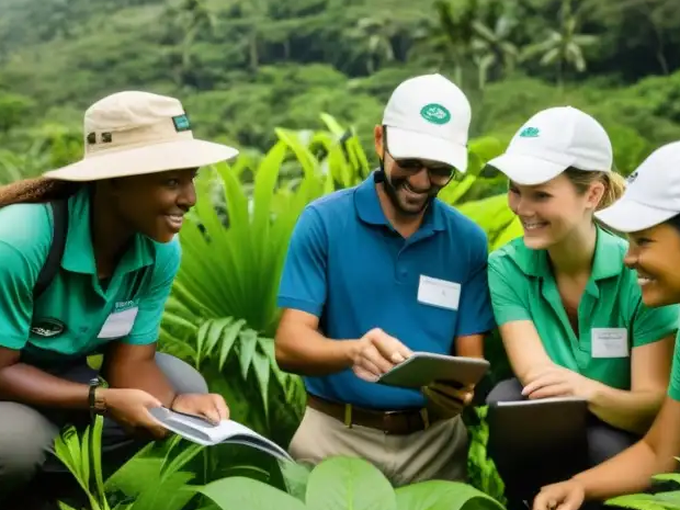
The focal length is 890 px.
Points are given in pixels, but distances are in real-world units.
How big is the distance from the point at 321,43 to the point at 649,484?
68.6 metres

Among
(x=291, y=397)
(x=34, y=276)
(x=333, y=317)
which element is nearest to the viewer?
(x=34, y=276)

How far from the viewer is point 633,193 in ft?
7.04

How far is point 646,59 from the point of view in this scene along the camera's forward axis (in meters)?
49.9

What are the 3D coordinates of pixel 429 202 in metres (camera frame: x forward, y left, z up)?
(2.95, -0.30, 0.17)

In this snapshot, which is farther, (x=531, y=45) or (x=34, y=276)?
(x=531, y=45)

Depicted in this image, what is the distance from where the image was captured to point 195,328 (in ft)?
12.3

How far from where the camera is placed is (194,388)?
293cm

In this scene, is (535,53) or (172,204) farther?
(535,53)

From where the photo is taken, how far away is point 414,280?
2.93 meters

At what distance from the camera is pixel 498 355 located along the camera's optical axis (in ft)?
10.7

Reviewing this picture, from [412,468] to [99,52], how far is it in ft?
252

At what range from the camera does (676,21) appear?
47557 mm

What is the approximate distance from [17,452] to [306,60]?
231 ft

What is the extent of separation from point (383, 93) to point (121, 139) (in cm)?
5432

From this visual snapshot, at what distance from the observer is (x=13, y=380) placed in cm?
247

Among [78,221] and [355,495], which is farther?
[78,221]

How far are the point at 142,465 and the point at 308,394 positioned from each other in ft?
3.05

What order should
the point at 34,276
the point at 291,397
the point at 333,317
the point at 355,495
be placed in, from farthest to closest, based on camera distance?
the point at 291,397 → the point at 333,317 → the point at 34,276 → the point at 355,495

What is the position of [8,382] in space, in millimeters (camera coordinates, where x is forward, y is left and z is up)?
(2468, 910, -351)

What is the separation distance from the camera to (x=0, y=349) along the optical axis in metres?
2.43

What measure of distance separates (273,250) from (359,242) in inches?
39.9

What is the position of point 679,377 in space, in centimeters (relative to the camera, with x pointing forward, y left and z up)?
(230, -90, -33)
